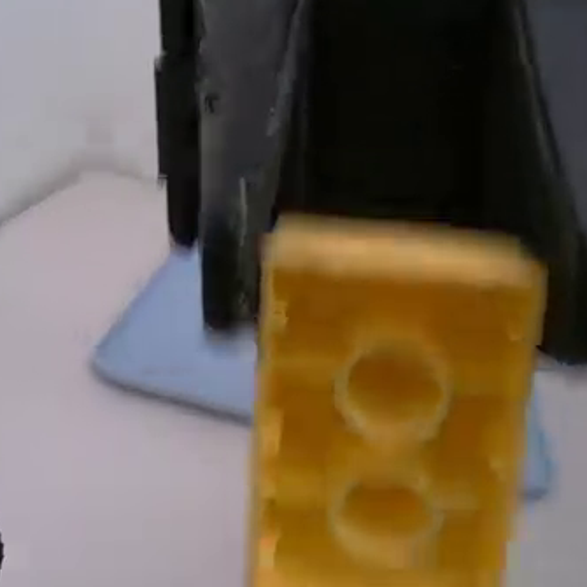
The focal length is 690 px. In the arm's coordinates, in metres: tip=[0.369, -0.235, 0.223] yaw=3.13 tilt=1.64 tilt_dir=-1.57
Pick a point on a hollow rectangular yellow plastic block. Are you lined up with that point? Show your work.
Hollow rectangular yellow plastic block: pixel (402, 326)
Where the gripper would land if it went straight down: (328, 515)
Gap right in the image ≈ 0.001 m
Gap up in the image ≈ -0.007 m (measured parallel to the ground, though from here the point appears above the landing spot)
Image right, in the arm's axes = (cos(yaw), sin(yaw)) = (cos(3.13), sin(3.13)) = (-1.000, 0.012)
Image up, in the arm's axes = (-sin(yaw), cos(yaw)) = (-0.012, -1.000)
Move = gap right × image right + gap up × image up = 0.001 × (-1.000, 0.012) + (-0.007) × (-0.012, -1.000) = (-0.001, 0.007) m
Goal = tip + move = (0.369, -0.235) + (-0.001, 0.007) = (0.368, -0.228) m
Length of the move = √((-0.001)² + 0.007²) = 0.007 m
Lined up (within 0.02 m)? 0.007 < 0.02, so yes
